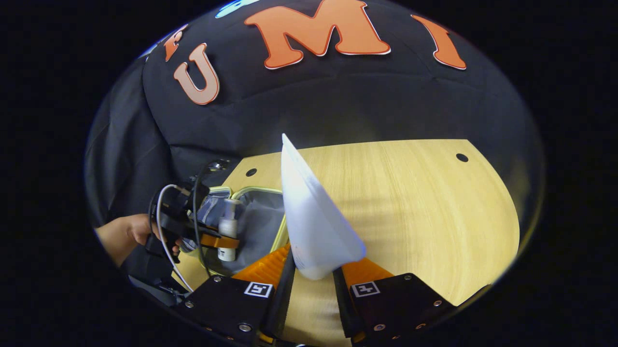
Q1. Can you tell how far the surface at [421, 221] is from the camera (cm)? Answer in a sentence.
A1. The z-distance from the camera to the surface at [421, 221] is 29.0 centimeters.

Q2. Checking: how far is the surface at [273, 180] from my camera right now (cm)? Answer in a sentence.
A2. From the viewpoint of this photo, the surface at [273, 180] is 56.3 centimeters away.

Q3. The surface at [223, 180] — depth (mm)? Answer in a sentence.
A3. Relative to the camera, the surface at [223, 180] sits at a depth of 726 millimeters.

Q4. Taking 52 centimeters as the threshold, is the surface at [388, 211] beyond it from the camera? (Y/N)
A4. N

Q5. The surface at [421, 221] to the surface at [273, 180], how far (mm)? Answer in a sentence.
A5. In the real scene, the surface at [421, 221] and the surface at [273, 180] are separated by 500 millimeters, point to point.

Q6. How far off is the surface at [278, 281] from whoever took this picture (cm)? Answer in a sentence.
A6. Along the camera's viewing axis, the surface at [278, 281] is 7.9 centimeters out.

